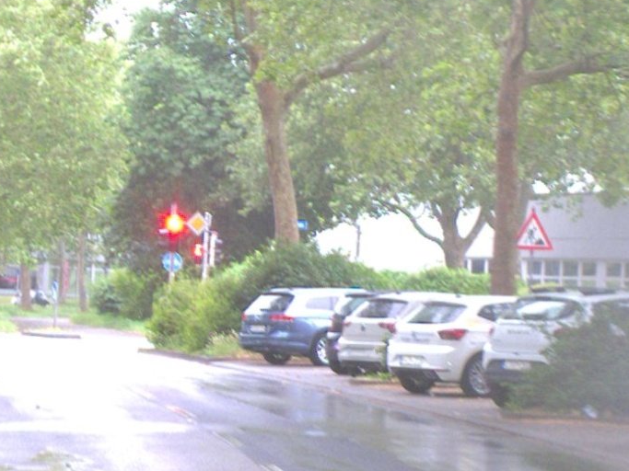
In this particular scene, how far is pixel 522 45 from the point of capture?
54.7 m

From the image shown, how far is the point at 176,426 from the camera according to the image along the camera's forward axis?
92.6 feet

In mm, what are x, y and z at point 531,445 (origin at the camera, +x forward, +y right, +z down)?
(39560, 2725, 2620)

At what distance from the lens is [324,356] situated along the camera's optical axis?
165 ft

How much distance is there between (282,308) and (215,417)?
29.6 meters

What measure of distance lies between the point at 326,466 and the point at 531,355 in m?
16.2

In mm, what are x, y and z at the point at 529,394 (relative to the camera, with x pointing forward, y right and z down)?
(36396, 2468, 1820)

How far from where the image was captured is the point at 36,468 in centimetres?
2317

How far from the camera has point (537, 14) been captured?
53.4 meters

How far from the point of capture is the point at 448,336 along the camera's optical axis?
44841mm

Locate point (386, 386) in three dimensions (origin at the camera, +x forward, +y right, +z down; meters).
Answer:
(50.43, 1.14, 2.41)

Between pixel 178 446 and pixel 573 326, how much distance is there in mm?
14315

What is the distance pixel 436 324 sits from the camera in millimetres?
45224

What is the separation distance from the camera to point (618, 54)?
53754 millimetres

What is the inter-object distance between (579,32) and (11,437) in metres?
25.3

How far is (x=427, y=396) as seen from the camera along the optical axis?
148ft
